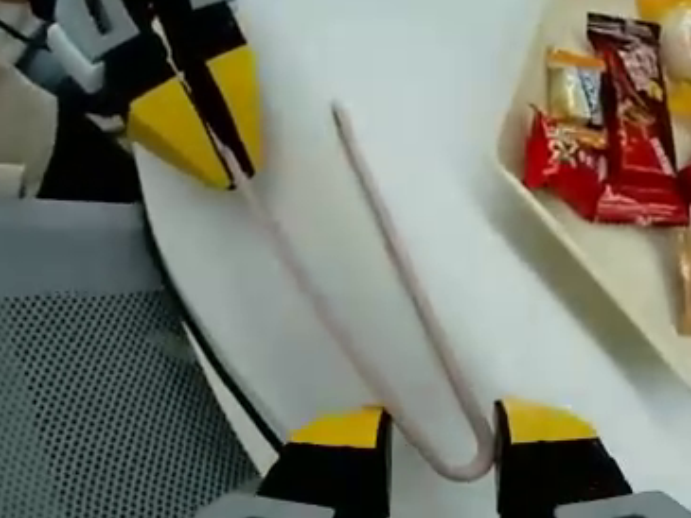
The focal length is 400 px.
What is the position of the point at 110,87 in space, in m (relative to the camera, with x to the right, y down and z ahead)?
(-0.087, -0.055, 0.115)

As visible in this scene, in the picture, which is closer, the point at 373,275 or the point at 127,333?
the point at 373,275

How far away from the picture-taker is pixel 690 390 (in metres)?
0.107

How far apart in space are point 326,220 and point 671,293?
0.141 metres

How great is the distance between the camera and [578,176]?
11.5 cm

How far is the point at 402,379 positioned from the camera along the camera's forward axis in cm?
14.7

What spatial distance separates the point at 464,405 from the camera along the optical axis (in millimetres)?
132

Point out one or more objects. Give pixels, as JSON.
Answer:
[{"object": "grey mesh chair", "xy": [21, 448]}]

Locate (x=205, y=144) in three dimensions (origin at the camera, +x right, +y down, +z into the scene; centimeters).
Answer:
(-5.3, -3.9, 13.6)

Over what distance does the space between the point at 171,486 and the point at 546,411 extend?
0.172 m

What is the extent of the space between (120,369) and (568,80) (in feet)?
0.788

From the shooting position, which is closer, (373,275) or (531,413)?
(531,413)

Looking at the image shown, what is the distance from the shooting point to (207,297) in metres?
0.183

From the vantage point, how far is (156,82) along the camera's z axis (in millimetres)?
122

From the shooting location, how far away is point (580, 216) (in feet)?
0.408

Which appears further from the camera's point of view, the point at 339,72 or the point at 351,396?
the point at 339,72

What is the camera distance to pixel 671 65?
109mm

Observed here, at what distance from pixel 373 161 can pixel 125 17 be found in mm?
120
